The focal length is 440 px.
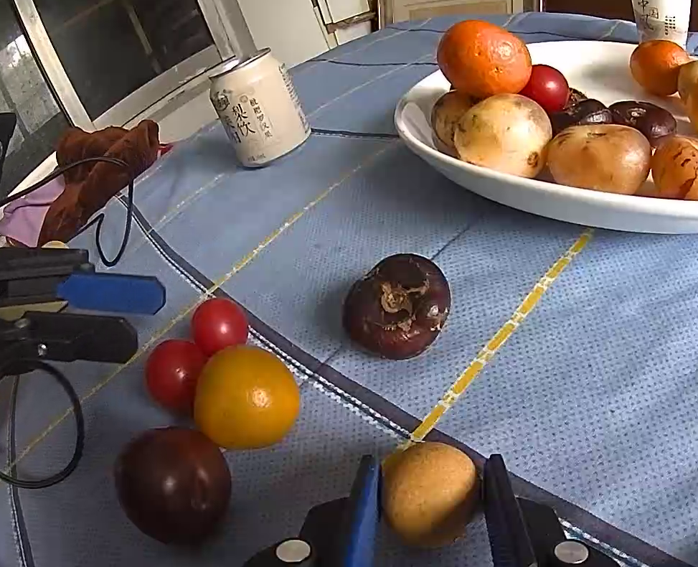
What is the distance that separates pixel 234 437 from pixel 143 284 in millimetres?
97

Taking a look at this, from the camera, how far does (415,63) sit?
0.464 meters

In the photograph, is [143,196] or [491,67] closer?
[491,67]

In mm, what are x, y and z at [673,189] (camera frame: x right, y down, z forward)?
(125, -44, 139)

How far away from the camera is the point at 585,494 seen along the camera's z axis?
101mm

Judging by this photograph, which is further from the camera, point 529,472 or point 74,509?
point 74,509

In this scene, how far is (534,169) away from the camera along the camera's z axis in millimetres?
180

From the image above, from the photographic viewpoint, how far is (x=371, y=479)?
4.02 inches

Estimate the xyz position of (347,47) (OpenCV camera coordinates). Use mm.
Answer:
(-19, -377, 633)

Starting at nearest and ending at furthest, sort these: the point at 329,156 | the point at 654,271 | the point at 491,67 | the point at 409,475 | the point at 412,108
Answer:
the point at 409,475
the point at 654,271
the point at 491,67
the point at 412,108
the point at 329,156

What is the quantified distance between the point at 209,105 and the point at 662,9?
1.283 meters

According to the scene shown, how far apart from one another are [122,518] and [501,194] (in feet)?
0.675

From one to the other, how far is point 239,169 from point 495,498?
35.0cm

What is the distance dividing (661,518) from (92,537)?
211 mm

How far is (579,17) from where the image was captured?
1.585ft

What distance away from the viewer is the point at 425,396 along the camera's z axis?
14.7 centimetres

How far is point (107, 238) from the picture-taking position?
0.399m

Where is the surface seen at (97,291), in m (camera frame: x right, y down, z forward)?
(-0.126, -0.001, 0.194)

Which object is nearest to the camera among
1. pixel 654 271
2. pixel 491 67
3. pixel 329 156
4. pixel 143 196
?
pixel 654 271

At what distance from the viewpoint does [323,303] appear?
0.663 feet

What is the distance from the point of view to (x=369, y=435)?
0.470ft

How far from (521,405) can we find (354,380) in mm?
63

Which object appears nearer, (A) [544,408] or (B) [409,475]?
(B) [409,475]
